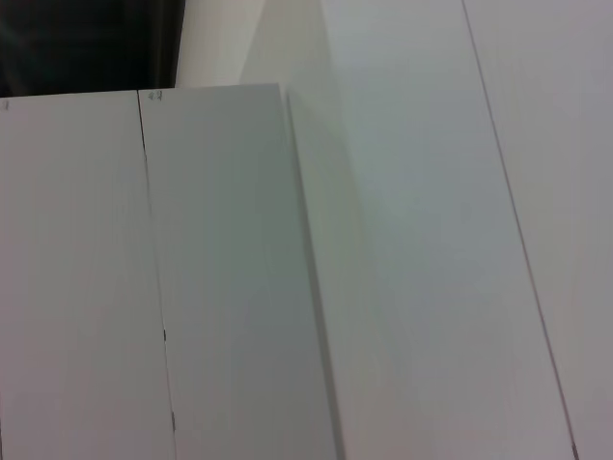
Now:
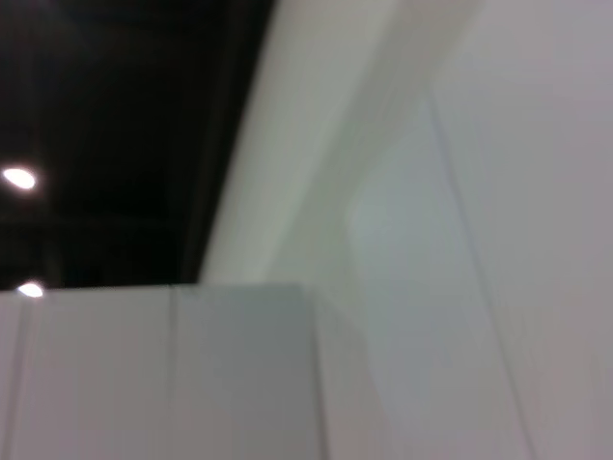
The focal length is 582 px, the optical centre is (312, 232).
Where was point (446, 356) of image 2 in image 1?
[425, 134]
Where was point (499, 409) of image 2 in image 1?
[479, 182]
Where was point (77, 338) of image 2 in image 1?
[35, 145]
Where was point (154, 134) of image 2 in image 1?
out of view
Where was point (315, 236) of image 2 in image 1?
[284, 23]
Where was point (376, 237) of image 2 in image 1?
[351, 11]
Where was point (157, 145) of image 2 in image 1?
out of view
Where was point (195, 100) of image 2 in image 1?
out of view
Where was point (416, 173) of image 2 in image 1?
out of view
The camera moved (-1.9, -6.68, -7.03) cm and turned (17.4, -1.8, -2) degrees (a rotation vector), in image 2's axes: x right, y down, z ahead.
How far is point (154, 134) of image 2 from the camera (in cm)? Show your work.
Same point in image 1: out of view, so can't triangulate
Estimated depth ~ 396.7 cm
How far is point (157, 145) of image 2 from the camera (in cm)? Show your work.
Same point in image 1: out of view, so can't triangulate
Estimated depth ~ 405.0 cm
